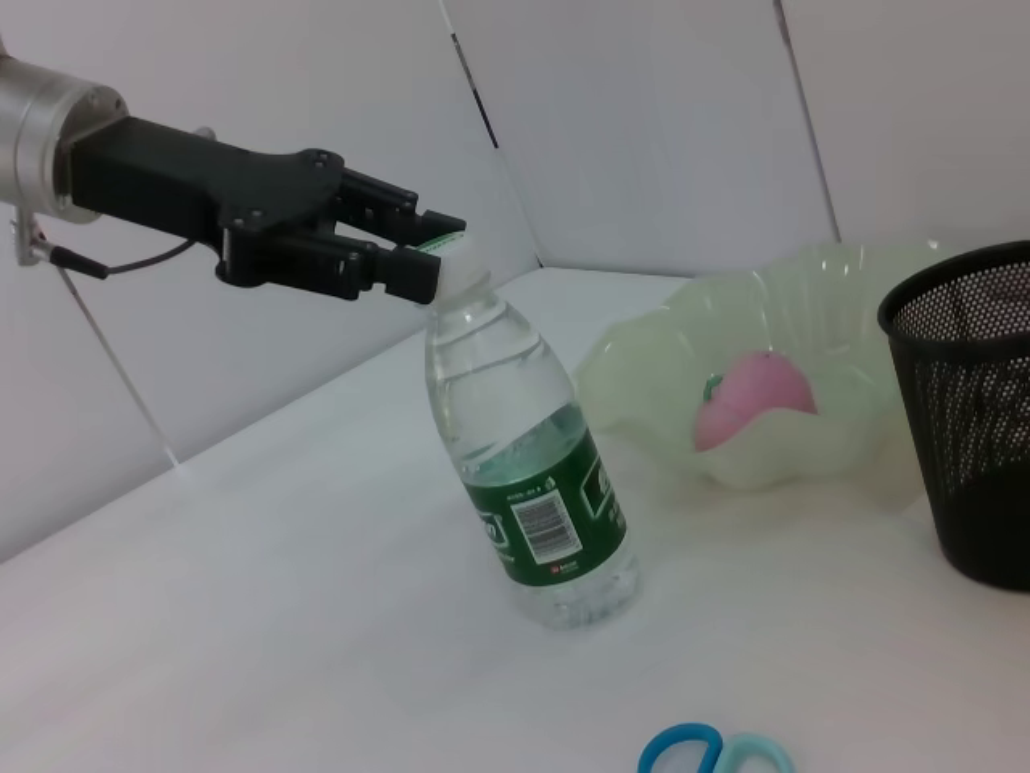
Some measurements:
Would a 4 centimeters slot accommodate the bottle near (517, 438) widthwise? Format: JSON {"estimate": false}
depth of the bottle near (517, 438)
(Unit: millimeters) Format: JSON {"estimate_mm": 391}
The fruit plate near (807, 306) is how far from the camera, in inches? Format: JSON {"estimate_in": 23.0}
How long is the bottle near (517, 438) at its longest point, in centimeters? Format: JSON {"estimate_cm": 17.3}
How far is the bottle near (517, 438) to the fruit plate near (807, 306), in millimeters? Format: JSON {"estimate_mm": 268}
